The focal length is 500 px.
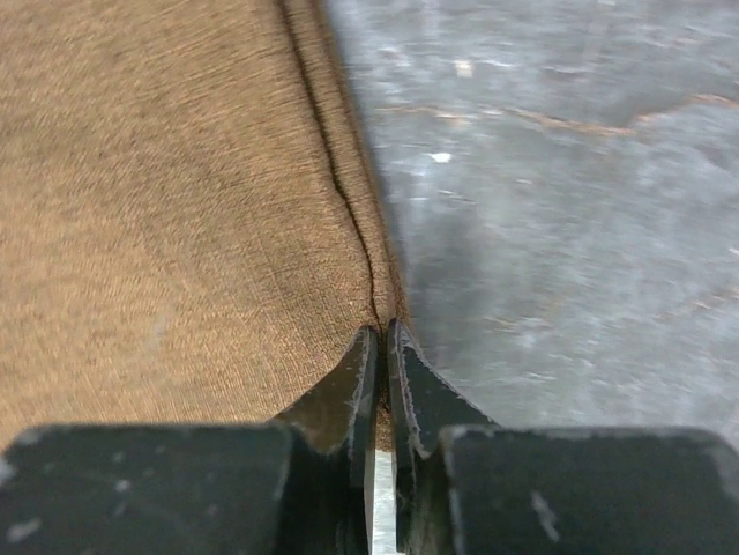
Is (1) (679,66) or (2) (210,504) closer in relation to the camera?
(2) (210,504)

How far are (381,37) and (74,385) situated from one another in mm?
141

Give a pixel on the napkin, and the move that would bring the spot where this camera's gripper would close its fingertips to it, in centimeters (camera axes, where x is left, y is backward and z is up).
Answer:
(133, 208), offset (7.1, 0.5, 3.7)

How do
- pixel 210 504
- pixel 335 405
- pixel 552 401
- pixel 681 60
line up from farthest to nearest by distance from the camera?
1. pixel 552 401
2. pixel 681 60
3. pixel 335 405
4. pixel 210 504

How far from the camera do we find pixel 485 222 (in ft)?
0.473

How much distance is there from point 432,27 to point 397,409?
3.92 inches

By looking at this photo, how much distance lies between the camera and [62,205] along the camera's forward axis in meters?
0.145

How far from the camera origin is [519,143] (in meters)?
0.138

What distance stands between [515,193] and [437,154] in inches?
0.99

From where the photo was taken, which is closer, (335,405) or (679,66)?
(335,405)

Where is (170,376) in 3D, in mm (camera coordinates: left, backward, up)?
(62, -158, -31)

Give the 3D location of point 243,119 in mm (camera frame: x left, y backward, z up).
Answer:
(34, -135, 42)

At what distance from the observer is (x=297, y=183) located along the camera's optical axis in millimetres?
139

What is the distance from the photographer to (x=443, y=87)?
134 mm

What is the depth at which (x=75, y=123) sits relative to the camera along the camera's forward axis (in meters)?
0.139

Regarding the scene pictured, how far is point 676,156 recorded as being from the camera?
13.6cm

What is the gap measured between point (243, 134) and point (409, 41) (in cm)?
5.1

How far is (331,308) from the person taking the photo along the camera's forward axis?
0.487 ft
